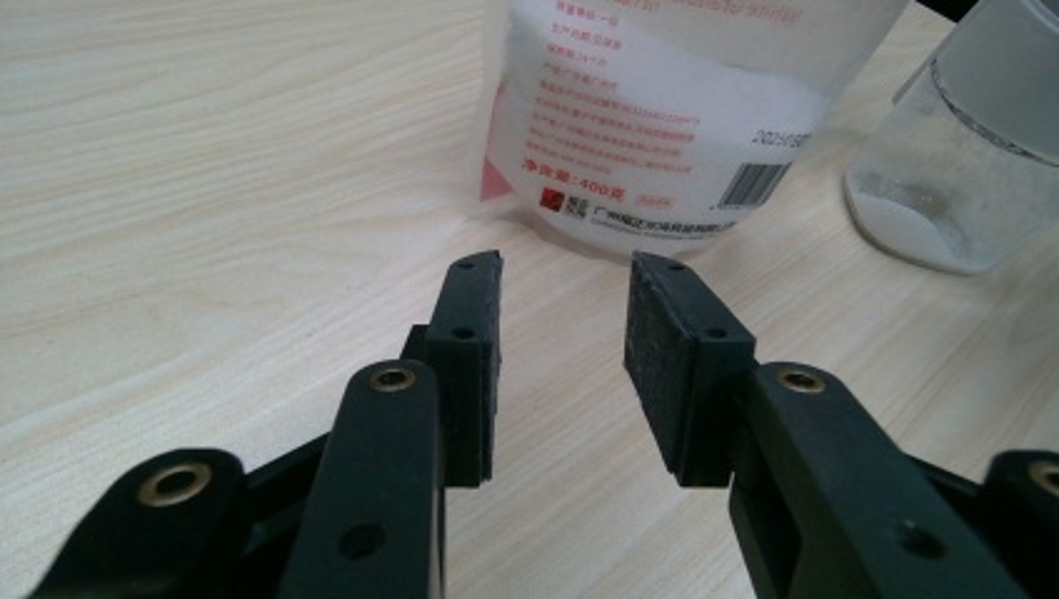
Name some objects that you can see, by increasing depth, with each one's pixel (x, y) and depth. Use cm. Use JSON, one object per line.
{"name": "white plastic pouch", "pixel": [625, 126], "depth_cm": 17.3}
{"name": "clear glass jar", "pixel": [962, 170], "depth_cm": 24.4}

